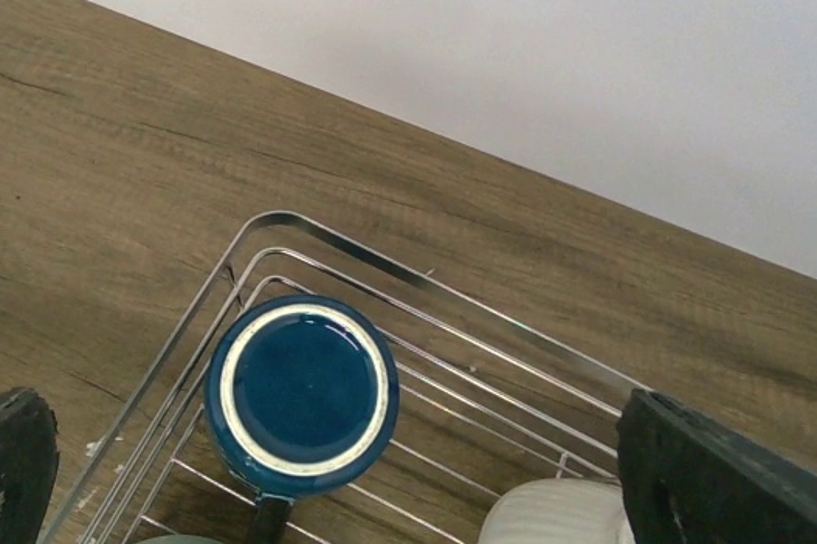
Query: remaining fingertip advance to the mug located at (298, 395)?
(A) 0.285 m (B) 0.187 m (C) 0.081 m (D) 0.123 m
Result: (D)
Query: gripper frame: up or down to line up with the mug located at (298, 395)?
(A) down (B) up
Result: (A)
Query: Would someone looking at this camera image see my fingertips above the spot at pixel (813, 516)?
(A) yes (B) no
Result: (A)
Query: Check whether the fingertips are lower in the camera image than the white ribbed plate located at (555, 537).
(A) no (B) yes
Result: (A)
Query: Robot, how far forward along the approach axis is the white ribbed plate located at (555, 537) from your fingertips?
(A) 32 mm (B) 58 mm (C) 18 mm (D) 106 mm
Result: (D)
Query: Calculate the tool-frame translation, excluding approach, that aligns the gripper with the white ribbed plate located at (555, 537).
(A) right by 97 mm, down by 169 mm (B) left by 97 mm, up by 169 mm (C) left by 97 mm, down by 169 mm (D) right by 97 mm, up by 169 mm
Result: (A)
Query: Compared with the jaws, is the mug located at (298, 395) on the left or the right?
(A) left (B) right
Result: (A)
